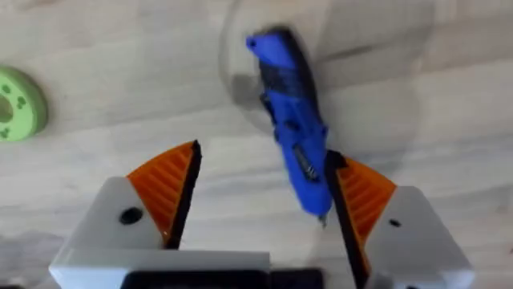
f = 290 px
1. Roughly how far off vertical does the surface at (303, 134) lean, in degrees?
80°
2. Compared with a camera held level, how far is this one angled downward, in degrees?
65°
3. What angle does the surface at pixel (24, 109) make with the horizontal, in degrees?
3°
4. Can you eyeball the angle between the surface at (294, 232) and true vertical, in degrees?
90°
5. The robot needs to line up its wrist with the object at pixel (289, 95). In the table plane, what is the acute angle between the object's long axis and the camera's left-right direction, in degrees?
71°
